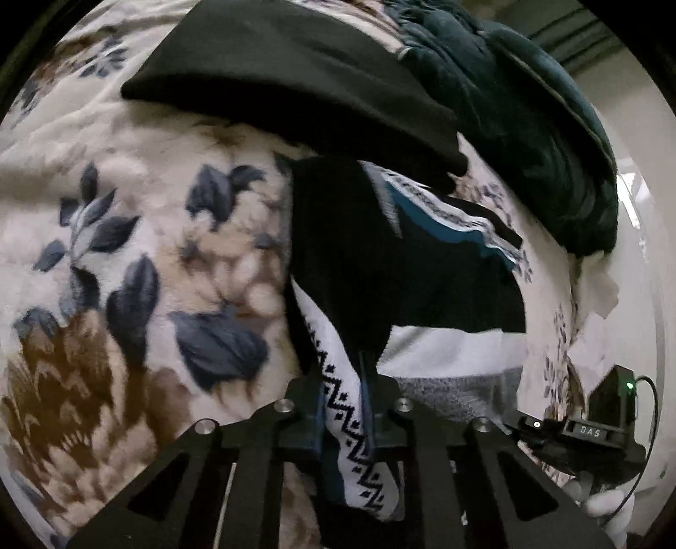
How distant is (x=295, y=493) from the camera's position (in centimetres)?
10.5

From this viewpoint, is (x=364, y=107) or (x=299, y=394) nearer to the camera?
(x=299, y=394)

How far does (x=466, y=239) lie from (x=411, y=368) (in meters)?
0.113

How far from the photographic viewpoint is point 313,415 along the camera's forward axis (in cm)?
7.8

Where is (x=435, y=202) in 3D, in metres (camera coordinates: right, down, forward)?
(0.070, -0.063, 0.177)

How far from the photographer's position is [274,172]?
0.145 metres

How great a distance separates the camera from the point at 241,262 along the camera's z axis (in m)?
0.123

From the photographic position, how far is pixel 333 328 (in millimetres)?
109

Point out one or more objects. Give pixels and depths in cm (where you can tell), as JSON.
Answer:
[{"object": "black cloth", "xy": [287, 80], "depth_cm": 12.7}, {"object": "garment", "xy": [405, 270]}, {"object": "cable", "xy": [655, 421]}, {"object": "blanket", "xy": [126, 219], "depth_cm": 9.5}]

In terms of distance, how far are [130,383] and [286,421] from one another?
0.256ft

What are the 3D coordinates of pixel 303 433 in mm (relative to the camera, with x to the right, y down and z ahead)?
(-12, 46, 71)

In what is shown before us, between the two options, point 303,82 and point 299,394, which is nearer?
point 299,394

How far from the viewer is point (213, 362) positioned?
10.3cm

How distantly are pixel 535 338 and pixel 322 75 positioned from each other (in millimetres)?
388

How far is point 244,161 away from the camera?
13.6 cm

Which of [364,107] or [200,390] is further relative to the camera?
[364,107]

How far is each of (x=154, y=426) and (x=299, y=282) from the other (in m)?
0.100

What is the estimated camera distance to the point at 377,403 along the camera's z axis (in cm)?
8.5
